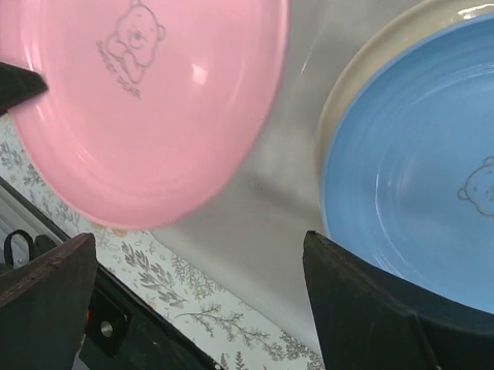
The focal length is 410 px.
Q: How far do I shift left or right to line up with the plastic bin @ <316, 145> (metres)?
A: To be in line with the plastic bin @ <316, 145>, the fingertips should slide 0.081 m right.
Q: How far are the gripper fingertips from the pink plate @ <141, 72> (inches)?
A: The separation between the fingertips and the pink plate @ <141, 72> measures 4.2 in.
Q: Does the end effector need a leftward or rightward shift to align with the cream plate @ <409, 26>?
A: For alignment with the cream plate @ <409, 26>, the direction of travel is right.
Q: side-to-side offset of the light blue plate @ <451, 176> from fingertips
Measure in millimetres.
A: Compared with the fingertips, the light blue plate @ <451, 176> sits off to the side by 152 mm right.
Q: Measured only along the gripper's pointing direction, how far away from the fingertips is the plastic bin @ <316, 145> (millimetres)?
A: The approach depth from the fingertips to the plastic bin @ <316, 145> is about 128 mm.
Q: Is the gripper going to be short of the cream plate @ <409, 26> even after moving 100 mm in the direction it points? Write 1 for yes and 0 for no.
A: 1
